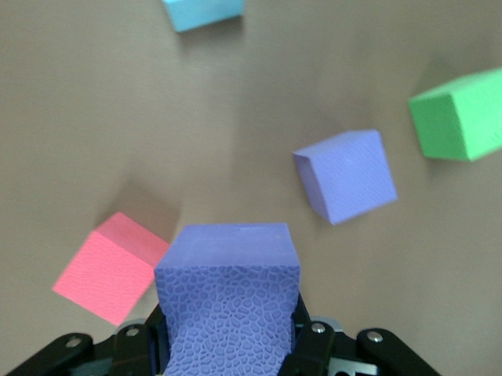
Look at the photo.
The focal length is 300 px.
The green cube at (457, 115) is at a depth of 24.7 cm.
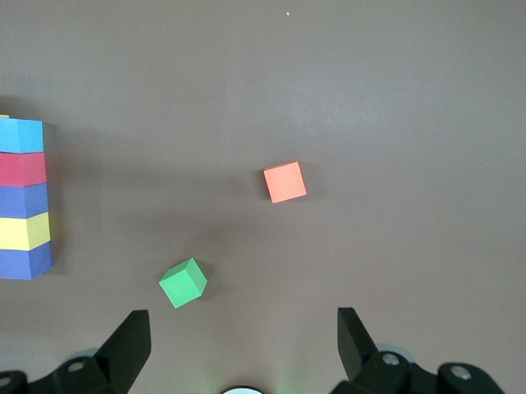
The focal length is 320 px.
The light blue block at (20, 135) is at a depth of 55.8 cm.
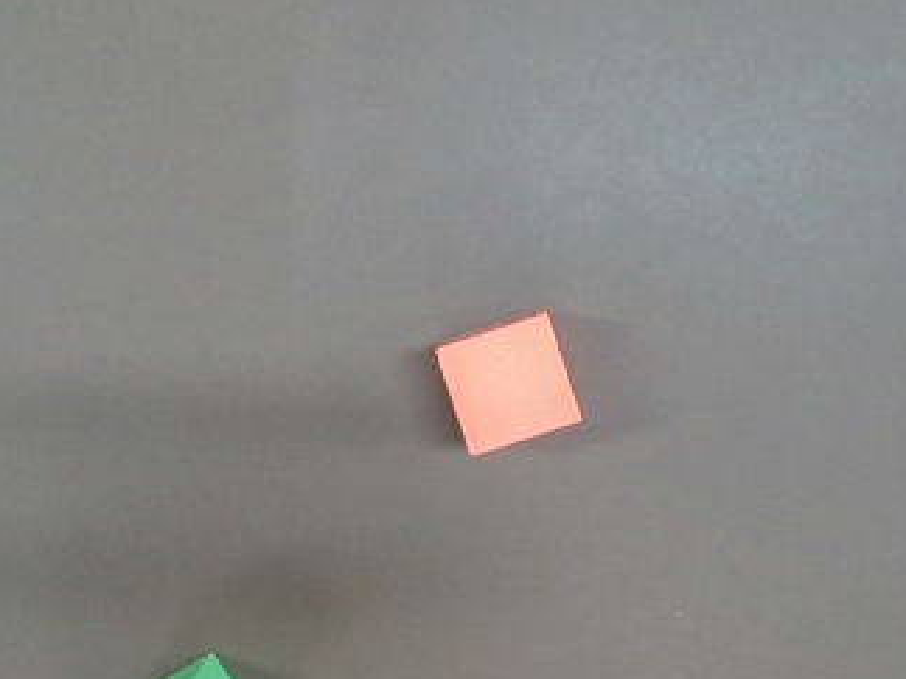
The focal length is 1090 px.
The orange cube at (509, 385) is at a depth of 57.0 cm.
